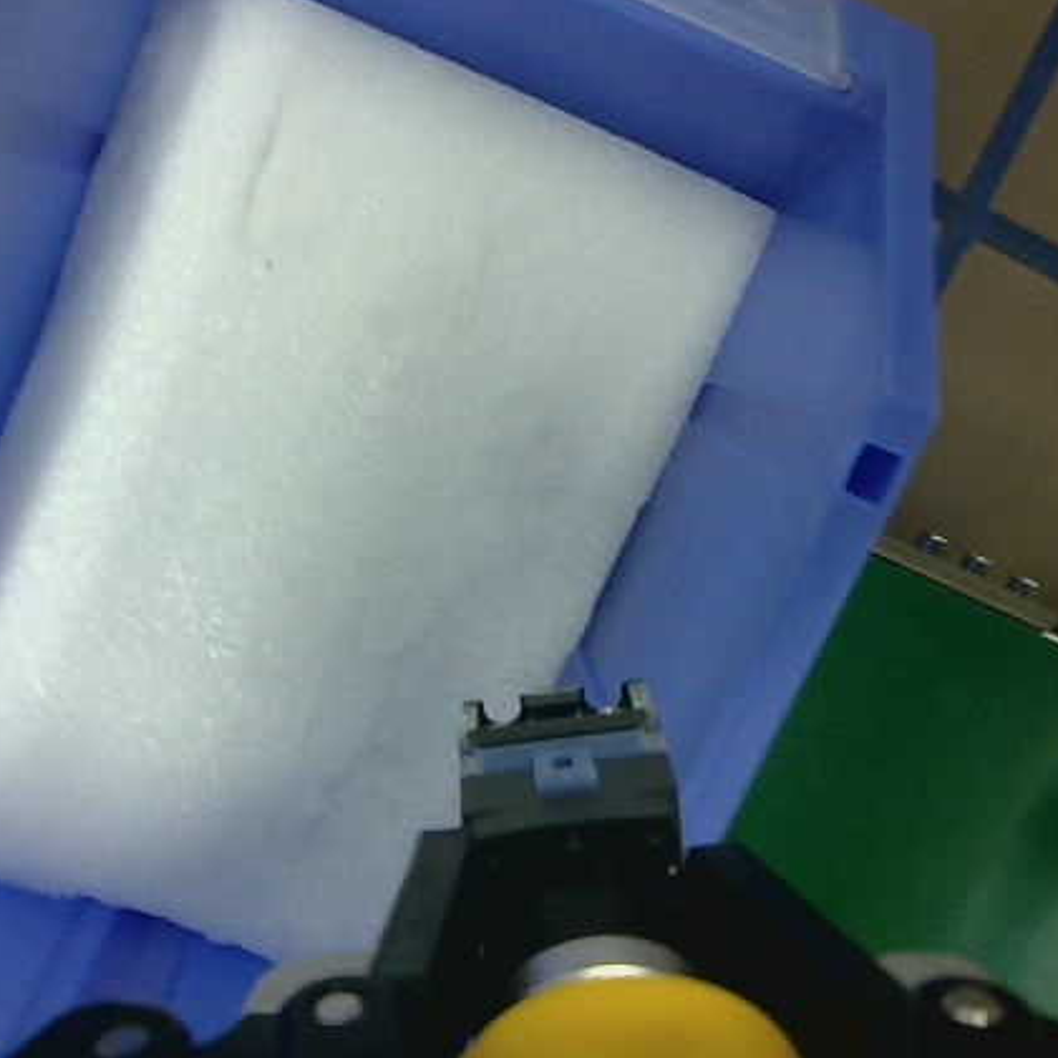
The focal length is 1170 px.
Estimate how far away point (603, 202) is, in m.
0.299
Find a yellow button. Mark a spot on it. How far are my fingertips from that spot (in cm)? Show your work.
Where the fingertips would meet: at (580, 898), depth ≈ 16.0 cm
Yellow button: at (653, 1029), depth ≈ 11.1 cm
Ahead = object depth - fingertip depth = 11.1 - 16.0 = -4.9 cm
Right of the fingertips ≈ 0.3 cm
Down from the fingertips ≈ -0.6 cm
Distance = √(ahead² + right² + down²) = √((-4.9)² + 0.3² + (-0.6)²) = 4.9 cm
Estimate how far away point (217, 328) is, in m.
0.298
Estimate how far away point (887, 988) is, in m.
0.112
